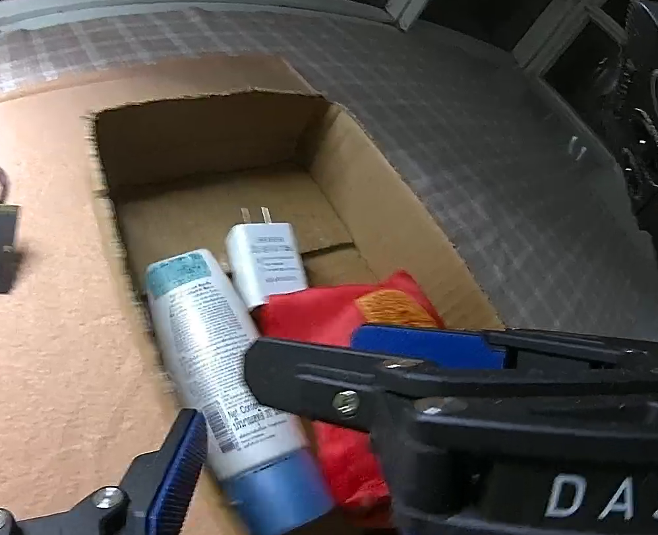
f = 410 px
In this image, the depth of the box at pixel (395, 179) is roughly 25.2 cm.
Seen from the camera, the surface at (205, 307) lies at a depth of 18.1 cm.
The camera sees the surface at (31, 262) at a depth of 18.1 cm.
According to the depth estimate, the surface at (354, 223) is 28.0 cm from the camera.
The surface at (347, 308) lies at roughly 19.2 cm from the camera.
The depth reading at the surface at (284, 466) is 14.7 cm.
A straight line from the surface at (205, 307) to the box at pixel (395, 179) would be 14.3 cm long.
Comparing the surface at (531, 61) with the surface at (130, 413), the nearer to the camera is the surface at (130, 413).
